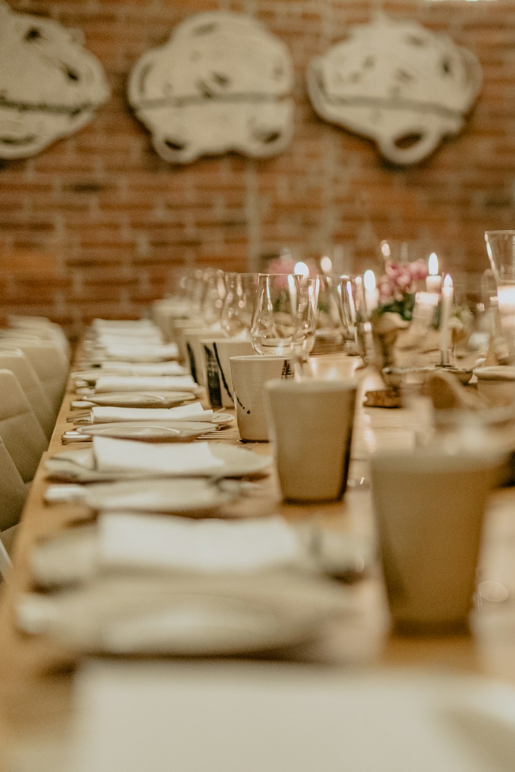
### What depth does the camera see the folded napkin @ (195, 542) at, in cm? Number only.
113.7

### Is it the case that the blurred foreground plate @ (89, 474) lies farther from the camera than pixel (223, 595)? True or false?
True

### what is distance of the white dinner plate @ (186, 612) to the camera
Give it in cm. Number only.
100.1

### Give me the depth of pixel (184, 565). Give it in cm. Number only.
107.6

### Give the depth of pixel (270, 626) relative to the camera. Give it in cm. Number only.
98.4

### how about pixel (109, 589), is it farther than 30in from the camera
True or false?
True

